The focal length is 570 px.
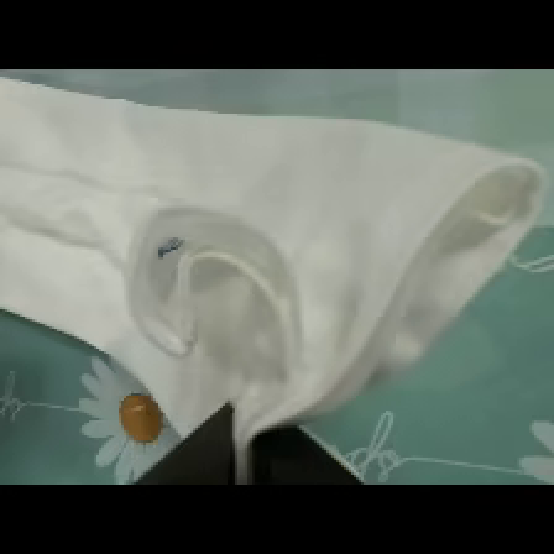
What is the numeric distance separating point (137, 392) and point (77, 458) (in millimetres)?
86

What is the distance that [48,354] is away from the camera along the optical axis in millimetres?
463

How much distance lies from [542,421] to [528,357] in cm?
3.4

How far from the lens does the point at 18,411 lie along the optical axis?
1.586 ft

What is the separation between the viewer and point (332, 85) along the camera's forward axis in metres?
0.32

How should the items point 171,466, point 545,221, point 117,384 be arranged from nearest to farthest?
point 171,466 → point 545,221 → point 117,384

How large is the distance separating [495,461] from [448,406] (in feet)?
0.12

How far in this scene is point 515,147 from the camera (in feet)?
0.93

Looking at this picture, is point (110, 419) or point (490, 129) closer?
point (490, 129)

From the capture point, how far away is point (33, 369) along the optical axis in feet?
1.55

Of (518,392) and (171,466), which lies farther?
(518,392)

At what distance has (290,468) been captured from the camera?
0.460ft

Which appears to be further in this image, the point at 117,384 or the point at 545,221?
the point at 117,384

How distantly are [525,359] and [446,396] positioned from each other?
1.76 inches

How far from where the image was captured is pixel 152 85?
0.37 metres

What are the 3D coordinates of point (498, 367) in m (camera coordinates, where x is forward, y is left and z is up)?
(0.299, -0.136, -0.031)

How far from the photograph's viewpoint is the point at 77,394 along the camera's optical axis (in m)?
0.45

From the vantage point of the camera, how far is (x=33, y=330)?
466 mm

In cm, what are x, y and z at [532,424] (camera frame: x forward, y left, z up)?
(29.5, -15.1, -6.0)

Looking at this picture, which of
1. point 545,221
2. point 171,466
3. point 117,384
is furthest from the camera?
point 117,384

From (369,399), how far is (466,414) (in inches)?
2.08

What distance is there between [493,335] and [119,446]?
0.28m

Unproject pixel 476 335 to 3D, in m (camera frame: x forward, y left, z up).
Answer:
(0.302, -0.125, -0.014)
